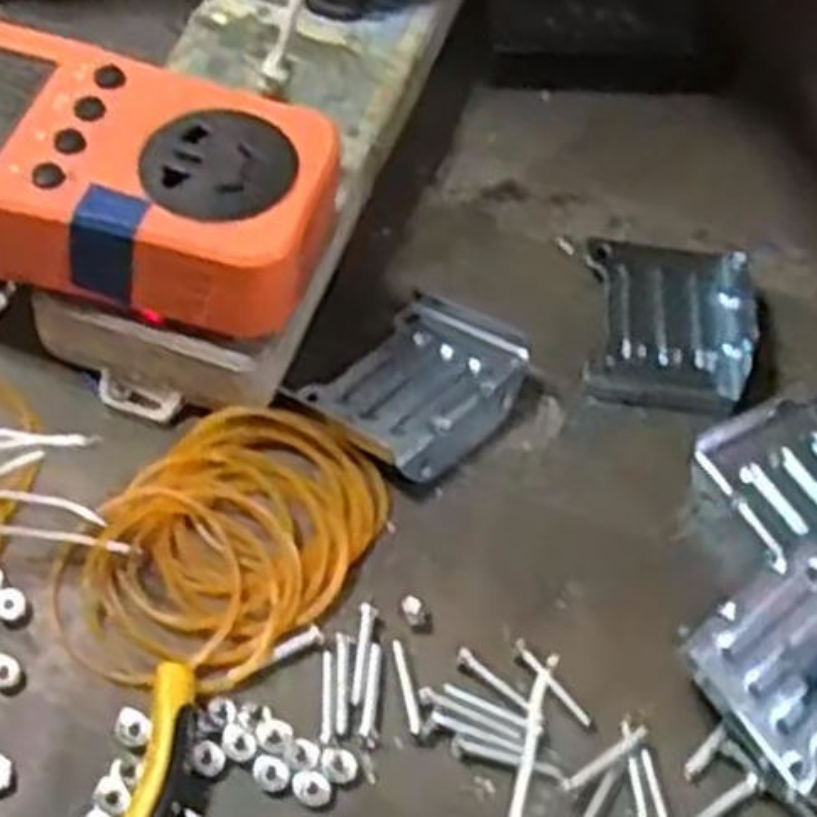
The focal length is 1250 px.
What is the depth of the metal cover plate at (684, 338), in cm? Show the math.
Edges: (586, 366), (756, 364)
Physical span ≈ 5.2 cm
Span in pixels = sqrt((756 - 586)^2 + (366 - 364)^2) = 170 px
Depth = focal length * physical span / span in pixels = 1250 * 5.2 / 170 = 38.2 cm
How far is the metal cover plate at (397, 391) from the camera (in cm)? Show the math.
Edges: (367, 449), (514, 329)
Physical span ≈ 5.6 cm
Span in pixels = sqrt((514 - 367)^2 + (449 - 329)^2) = 190 px
Depth = focal length * physical span / span in pixels = 1250 * 5.6 / 190 = 36.8 cm
